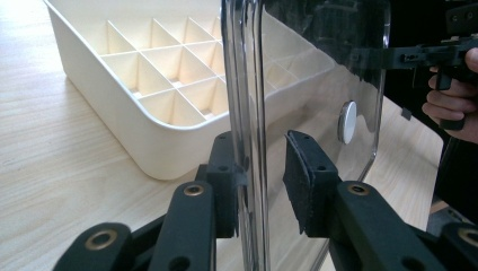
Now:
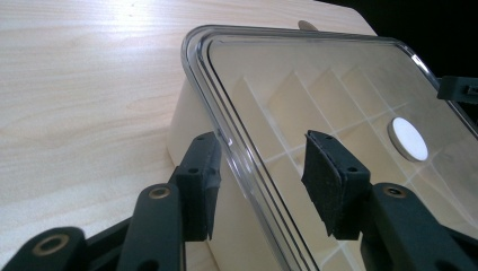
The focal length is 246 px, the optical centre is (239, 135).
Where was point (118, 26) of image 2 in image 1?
[23, 18]
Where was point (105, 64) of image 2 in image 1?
[14, 38]
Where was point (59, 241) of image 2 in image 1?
on the gripper
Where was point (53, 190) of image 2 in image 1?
out of view
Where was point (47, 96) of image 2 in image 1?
out of view
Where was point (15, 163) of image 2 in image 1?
out of view
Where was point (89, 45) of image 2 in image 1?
out of view
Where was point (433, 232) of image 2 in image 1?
on the gripper
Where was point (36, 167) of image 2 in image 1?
out of view
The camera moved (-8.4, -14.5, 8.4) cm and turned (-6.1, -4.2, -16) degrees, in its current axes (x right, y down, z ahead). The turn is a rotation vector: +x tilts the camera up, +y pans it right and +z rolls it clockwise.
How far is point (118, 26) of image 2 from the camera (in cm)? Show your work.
In image 1: (23, 18)
Lens distortion: small
Corrected for the turn = (23, 18) rotated by (6.1, 4.2, 16) degrees = (83, -63)
Disparity in y = -63 - 26 = -89 px
Pixels from centre = -63 - 135 = -198 px
Depth = (focal length * move down - pixels from centre * move ahead) / disparity = (246 * (-14.5) - (-198) * 8.4) / (-89) = (-3567 - (-1663.2)) / (-89) = -1903.8 / (-89) = 21.4 cm
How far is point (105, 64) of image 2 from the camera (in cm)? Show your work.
In image 1: (14, 38)
Lens distortion: small
Corrected for the turn = (14, 38) rotated by (6.1, 4.2, 16) degrees = (71, -44)
Disparity in y = -44 - 64 = -108 px
Pixels from centre = -44 - 135 = -179 px
Depth = (focal length * move down - pixels from centre * move ahead) / disparity = (246 * (-14.5) - (-179) * 8.4) / (-108) = (-3567 - (-1503.6)) / (-108) = -2063.4 / (-108) = 19.1 cm
